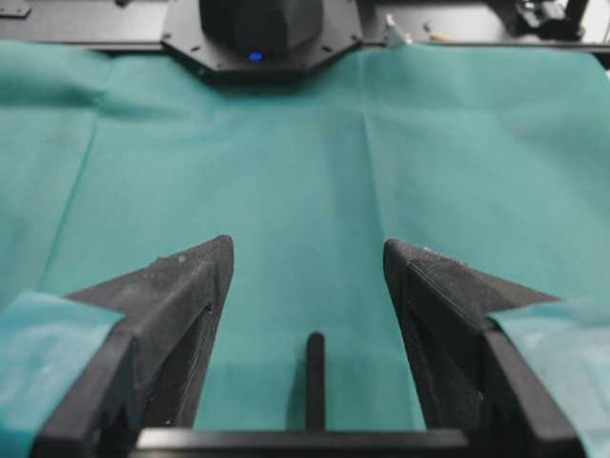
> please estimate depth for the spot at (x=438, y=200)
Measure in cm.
45 centimeters
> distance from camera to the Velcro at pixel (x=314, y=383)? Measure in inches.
13 inches
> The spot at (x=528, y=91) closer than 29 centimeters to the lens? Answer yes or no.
No
